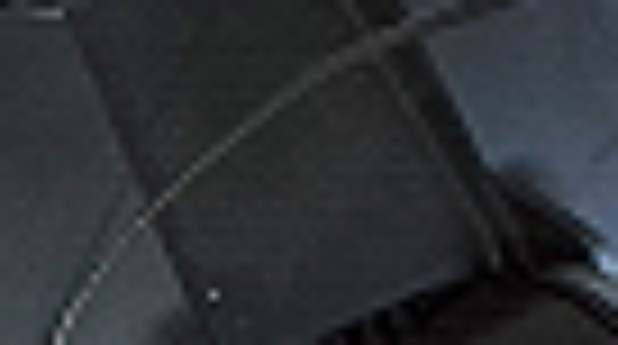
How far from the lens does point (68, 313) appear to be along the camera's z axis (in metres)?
0.390

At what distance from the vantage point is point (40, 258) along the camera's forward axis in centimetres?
39.9

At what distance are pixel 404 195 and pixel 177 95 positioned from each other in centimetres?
15.1

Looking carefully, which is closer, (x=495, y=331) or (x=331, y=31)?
(x=495, y=331)

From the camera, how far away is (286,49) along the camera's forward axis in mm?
524

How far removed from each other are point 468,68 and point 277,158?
0.430 ft

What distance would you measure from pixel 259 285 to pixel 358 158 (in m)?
0.105

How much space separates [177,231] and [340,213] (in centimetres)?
9.9

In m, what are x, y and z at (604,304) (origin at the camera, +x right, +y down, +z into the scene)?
(0.139, 0.063, 0.398)

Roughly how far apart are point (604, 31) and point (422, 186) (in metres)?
0.164

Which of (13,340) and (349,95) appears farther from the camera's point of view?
(349,95)

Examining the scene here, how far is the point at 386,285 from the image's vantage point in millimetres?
480

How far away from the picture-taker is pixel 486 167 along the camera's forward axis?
1.635 feet

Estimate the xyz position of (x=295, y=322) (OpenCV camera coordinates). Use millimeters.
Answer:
(-8, 84, 455)

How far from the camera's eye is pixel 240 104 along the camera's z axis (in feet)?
1.637

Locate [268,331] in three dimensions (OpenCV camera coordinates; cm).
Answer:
(-2.3, 8.8, 44.9)

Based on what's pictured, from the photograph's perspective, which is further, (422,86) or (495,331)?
(422,86)

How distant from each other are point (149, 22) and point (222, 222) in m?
0.137

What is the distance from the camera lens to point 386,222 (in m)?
0.495

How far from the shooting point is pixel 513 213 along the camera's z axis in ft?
1.616

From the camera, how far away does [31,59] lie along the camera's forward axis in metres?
0.429
